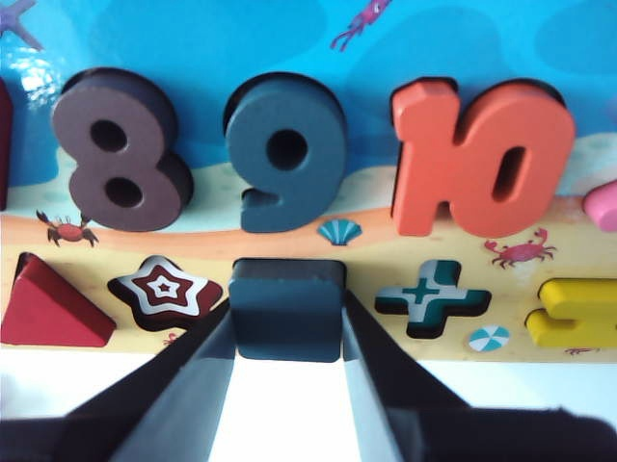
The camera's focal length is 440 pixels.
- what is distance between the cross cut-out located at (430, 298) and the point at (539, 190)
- 2.0 in
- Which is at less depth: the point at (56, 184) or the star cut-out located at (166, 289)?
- the point at (56, 184)
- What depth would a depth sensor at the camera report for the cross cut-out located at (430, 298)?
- 5.6 in
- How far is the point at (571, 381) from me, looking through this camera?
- 6.3 in
